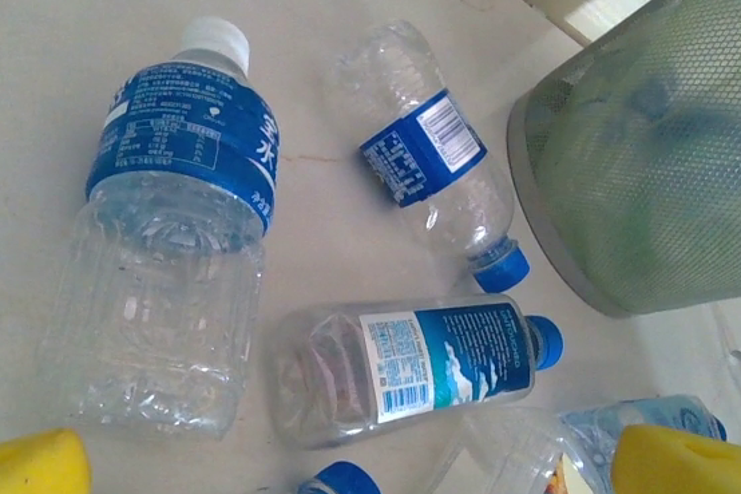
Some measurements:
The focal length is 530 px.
**From the wrist camera's view, on which side of the gripper, left or right, could another object sit while sharing the blue-labelled bottle near (432, 159)'s side?**
right

**In a re-render with exponential distance fog, which would show stronger contrast, the blue-labelled bottle near (432, 159) or the white-capped bottle near (173, 260)?**
the white-capped bottle

**Would the blue-labelled bottle near (432, 159) have to shift right in the image to move horizontally toward the white-capped bottle near (173, 260)?**
no

**Swiping the white-capped bottle near (173, 260) away from the gripper: left or right, from the camera's view?**
left

**A scanner reads this picture one horizontal line at a time, beginning with the bottom line. Which of the blue-labelled bottle near (432, 159) or the white-capped bottle near (173, 260) does it reach first?**
the white-capped bottle

**A robot must accept the correct claim about distance to the camera. Which does it accept: the white-capped bottle near (173, 260) is nearer or the blue-labelled bottle near (432, 159) is nearer?**
the white-capped bottle is nearer

